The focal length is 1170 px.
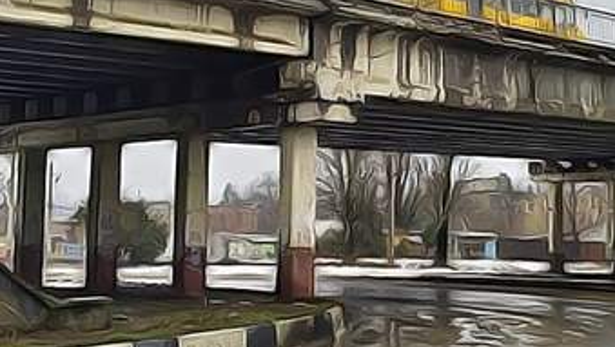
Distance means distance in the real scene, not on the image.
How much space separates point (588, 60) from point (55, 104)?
1370cm

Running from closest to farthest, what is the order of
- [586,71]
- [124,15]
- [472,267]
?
1. [124,15]
2. [586,71]
3. [472,267]

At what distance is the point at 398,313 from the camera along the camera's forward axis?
26728mm

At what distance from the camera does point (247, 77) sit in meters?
25.0

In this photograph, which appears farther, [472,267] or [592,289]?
[472,267]

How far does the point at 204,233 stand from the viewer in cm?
2800

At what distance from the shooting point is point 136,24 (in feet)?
67.5

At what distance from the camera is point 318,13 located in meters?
23.0

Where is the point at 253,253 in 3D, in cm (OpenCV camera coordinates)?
(-315, 464, 6838)

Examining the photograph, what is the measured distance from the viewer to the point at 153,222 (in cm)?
6282

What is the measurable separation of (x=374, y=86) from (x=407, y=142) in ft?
57.6

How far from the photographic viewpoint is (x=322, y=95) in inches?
929

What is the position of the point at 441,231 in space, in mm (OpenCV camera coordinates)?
(6974, 3018, 60381)

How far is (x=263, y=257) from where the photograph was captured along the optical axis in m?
67.9

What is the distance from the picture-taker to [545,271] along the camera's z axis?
5467 cm

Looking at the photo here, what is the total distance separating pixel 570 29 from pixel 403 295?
31.6 ft

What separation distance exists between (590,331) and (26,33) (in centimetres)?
1177

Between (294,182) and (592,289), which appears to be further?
(592,289)

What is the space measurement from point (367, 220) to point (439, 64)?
135 ft

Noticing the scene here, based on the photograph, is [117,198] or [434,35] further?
[117,198]

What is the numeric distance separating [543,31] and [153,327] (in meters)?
14.0

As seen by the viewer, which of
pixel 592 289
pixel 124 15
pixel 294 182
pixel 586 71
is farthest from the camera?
pixel 592 289

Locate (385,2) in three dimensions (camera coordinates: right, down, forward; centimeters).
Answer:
(163, -356, 2421)
